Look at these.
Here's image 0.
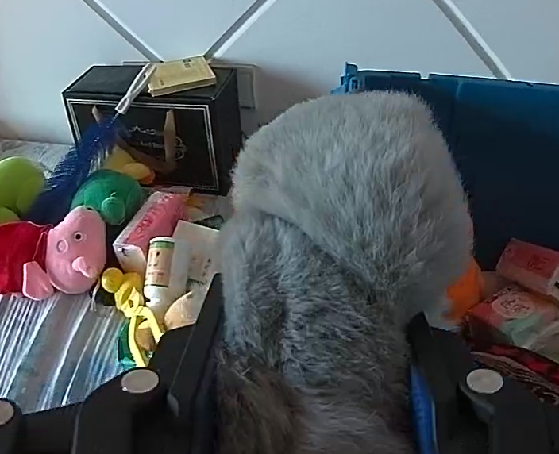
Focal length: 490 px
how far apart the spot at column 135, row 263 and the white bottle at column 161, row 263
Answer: about 2.3 inches
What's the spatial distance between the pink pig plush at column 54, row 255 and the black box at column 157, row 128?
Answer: about 10.1 inches
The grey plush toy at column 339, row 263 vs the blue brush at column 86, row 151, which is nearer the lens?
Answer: the grey plush toy
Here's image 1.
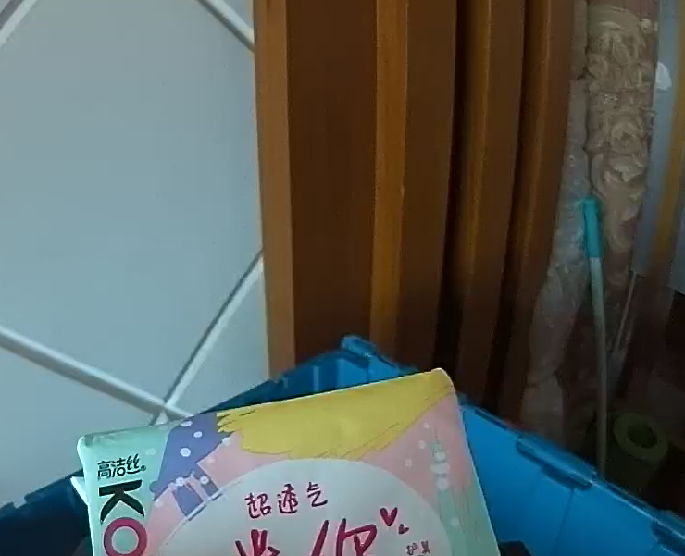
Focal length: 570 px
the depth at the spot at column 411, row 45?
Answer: about 22.7 inches
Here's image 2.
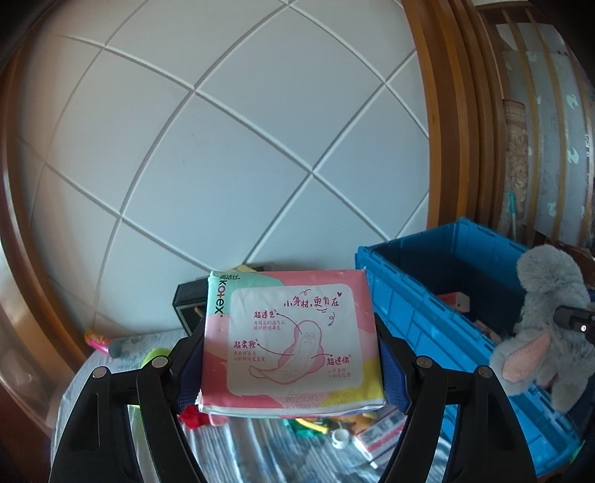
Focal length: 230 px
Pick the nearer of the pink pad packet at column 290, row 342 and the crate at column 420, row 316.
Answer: the pink pad packet
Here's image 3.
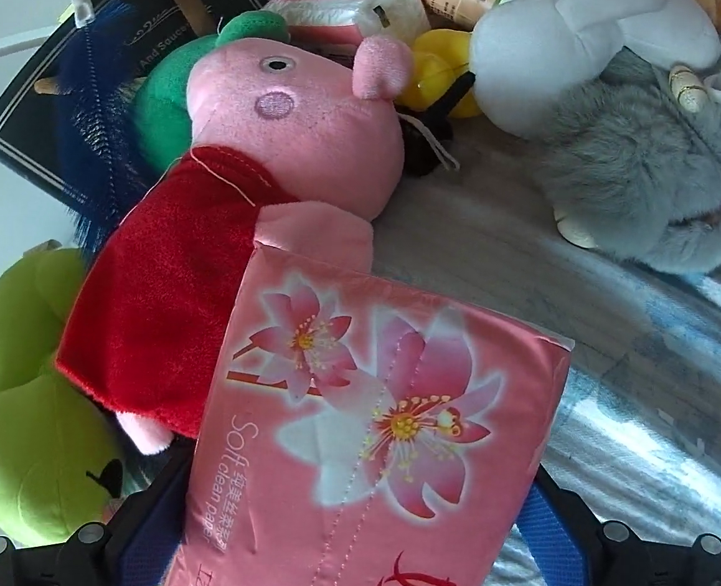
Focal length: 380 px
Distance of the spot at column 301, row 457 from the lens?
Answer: about 3.1 inches
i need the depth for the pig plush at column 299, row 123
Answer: about 5.5 inches
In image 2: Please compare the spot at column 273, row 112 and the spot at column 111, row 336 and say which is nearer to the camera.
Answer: the spot at column 273, row 112
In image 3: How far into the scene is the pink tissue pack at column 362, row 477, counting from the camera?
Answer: about 3.1 inches
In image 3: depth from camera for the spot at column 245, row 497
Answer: about 3.1 inches
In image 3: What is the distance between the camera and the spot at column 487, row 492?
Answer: about 3.0 inches
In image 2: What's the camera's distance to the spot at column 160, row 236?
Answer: about 24.0 inches
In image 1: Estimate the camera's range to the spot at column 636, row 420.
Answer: about 47.4 inches
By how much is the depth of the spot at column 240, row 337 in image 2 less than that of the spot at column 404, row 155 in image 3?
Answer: 4.0 inches
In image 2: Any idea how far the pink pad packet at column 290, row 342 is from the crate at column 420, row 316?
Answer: about 11.7 inches
